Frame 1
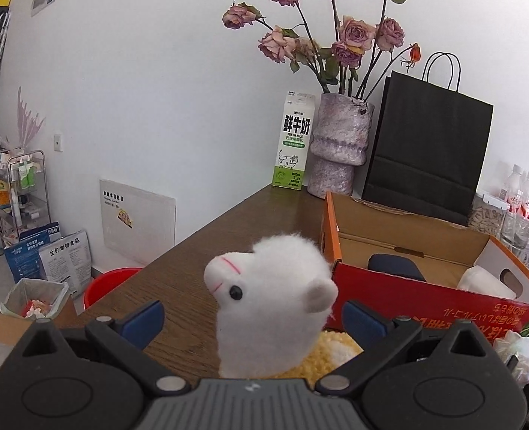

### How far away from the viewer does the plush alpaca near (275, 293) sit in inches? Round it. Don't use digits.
Four inches.

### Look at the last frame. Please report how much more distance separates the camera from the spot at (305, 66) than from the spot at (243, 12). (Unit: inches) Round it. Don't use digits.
Seven inches.

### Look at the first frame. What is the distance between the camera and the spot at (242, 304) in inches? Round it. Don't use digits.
Four inches.

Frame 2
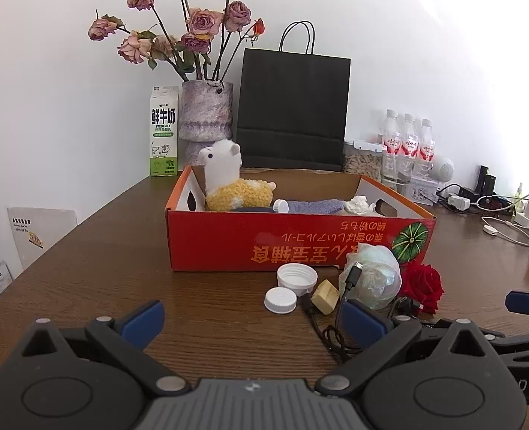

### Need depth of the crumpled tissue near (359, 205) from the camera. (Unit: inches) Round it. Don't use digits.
Fourteen inches.

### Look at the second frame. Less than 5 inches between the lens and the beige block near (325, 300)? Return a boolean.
False

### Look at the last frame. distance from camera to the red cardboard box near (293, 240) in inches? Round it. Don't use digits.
Eleven inches.

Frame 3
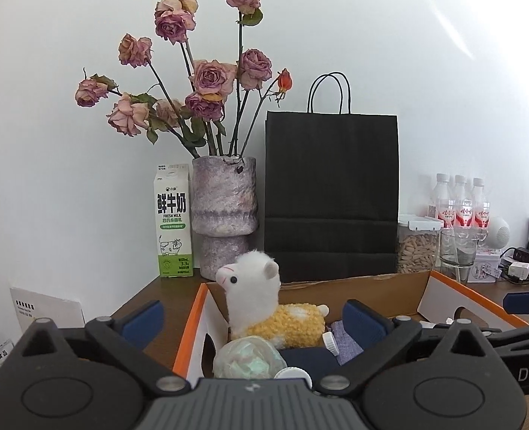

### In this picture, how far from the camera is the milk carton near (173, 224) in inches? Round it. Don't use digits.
Twenty-one inches.

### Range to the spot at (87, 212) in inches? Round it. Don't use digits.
Twenty-six inches.

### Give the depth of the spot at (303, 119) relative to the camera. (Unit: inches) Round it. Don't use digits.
Twenty inches.

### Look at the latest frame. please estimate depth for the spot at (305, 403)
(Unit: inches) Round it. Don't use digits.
Two inches.

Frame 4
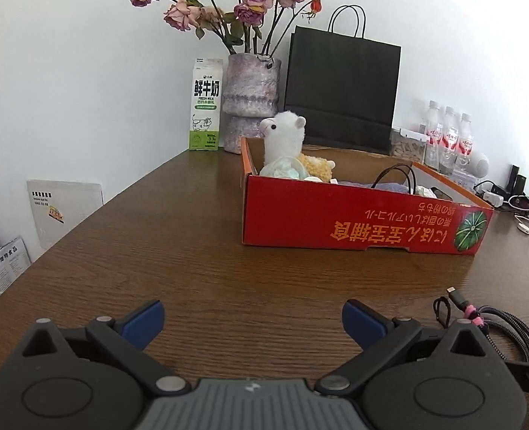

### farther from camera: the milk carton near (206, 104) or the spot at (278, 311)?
The milk carton near (206, 104).

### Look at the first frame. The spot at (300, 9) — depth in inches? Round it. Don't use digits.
Twenty-four inches.

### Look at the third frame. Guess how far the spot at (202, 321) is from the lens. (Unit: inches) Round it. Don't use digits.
Ten inches.

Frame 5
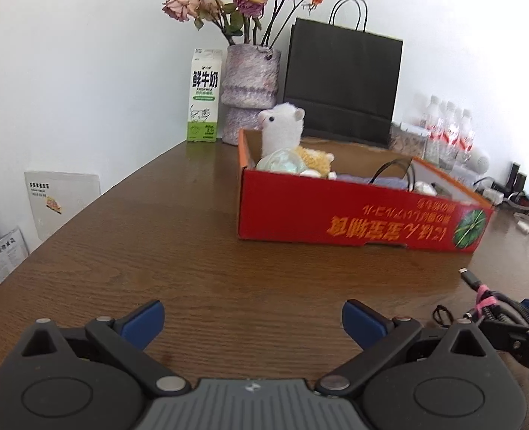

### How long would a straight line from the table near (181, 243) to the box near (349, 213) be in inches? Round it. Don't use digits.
Six inches.

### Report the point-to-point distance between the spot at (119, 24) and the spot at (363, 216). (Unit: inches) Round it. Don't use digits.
Thirty-three inches.

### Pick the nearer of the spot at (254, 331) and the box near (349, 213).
The spot at (254, 331).

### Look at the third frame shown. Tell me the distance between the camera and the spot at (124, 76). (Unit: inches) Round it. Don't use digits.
Twenty-four inches.

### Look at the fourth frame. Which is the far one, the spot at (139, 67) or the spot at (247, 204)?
The spot at (139, 67).

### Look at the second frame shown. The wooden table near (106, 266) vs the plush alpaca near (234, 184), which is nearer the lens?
The wooden table.

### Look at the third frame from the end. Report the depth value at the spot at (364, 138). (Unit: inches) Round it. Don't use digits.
Nineteen inches.

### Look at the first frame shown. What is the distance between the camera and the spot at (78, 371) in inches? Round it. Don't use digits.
Two inches.

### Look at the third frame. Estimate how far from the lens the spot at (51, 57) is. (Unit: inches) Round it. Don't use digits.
Twenty-four inches.

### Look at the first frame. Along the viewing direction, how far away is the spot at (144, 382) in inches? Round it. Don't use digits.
Two inches.

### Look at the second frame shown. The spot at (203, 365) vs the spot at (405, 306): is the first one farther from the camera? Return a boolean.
False

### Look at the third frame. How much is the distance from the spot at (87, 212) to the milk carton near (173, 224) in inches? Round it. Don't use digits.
Thirteen inches.

